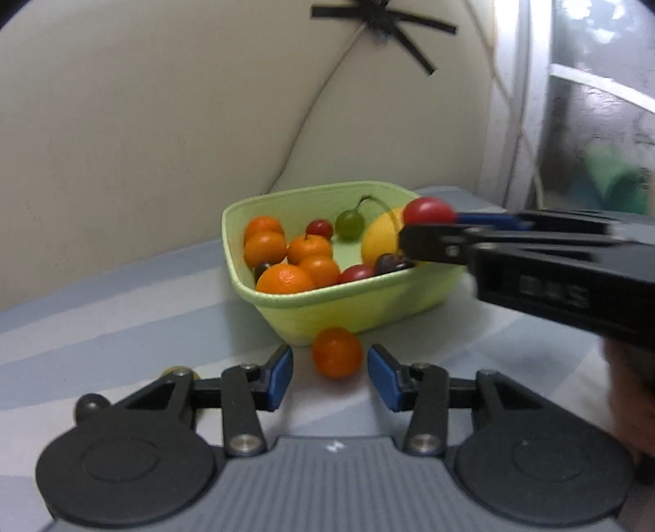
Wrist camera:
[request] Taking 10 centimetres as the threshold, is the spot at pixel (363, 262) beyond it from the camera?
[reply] Yep.
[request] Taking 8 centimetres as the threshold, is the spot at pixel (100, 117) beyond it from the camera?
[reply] Yep.
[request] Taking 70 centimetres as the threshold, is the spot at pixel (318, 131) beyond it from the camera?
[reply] Nope.
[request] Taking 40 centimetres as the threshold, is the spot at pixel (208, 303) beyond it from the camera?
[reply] Nope.
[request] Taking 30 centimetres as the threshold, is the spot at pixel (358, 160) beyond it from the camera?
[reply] Yep.
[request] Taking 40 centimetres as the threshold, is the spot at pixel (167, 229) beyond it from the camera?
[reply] Nope.
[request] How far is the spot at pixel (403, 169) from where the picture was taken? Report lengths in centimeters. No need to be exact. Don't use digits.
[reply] Forty centimetres.
